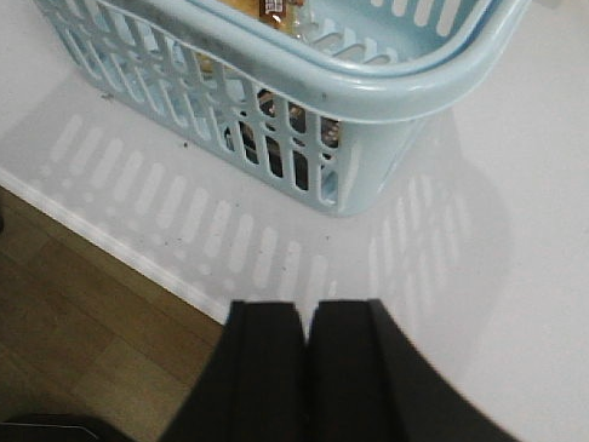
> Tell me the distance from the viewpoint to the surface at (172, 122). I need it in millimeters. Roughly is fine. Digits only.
421
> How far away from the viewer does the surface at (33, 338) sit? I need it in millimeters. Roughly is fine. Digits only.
1197
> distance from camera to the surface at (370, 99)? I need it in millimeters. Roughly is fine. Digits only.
229
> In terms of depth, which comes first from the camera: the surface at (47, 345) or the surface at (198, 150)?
surface at (198, 150)
